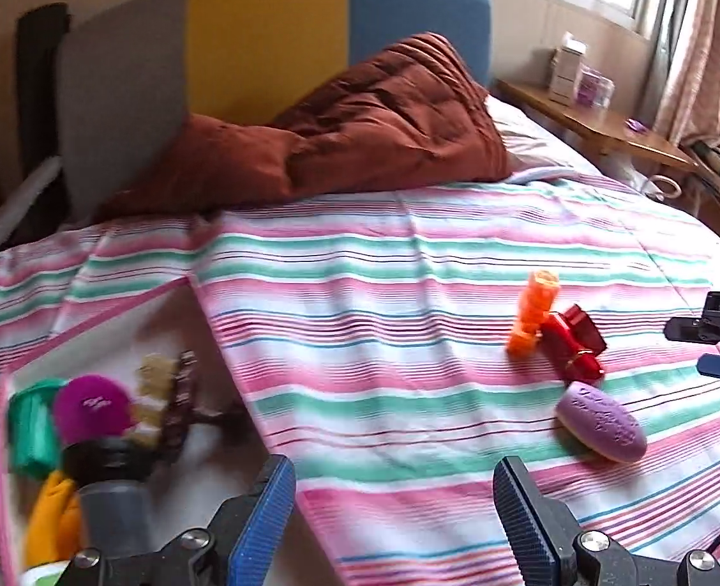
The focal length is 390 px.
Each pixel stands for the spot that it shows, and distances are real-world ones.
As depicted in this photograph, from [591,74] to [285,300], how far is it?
1.338 meters

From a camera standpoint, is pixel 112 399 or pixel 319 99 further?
pixel 319 99

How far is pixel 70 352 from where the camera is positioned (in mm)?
244

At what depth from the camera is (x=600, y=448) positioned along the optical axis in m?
0.203

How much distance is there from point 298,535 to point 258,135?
0.381 metres

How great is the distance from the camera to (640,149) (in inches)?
31.91

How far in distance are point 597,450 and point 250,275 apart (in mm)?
293

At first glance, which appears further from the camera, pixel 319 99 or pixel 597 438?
pixel 319 99

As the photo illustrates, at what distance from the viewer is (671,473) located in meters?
0.194

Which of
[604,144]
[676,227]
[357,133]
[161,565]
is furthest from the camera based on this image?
[604,144]

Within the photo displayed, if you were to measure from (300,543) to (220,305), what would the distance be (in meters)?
0.187

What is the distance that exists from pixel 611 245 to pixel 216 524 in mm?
504

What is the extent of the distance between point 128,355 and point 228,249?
13.2 centimetres

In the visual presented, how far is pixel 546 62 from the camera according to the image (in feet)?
3.719

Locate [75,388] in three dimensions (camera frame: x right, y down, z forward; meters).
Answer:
(-0.168, 0.046, 0.181)

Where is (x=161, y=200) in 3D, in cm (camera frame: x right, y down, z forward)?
(-21.9, -10.9, 38.9)

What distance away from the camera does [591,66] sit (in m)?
1.134

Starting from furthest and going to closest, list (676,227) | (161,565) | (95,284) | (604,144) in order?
(604,144) > (676,227) > (95,284) > (161,565)

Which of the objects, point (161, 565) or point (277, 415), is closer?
point (161, 565)

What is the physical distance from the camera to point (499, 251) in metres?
0.382

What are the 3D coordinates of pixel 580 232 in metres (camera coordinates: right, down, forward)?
(0.267, -0.084, 0.426)

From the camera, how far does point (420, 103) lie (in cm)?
51.1

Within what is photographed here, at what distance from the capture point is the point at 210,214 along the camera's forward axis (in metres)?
0.409
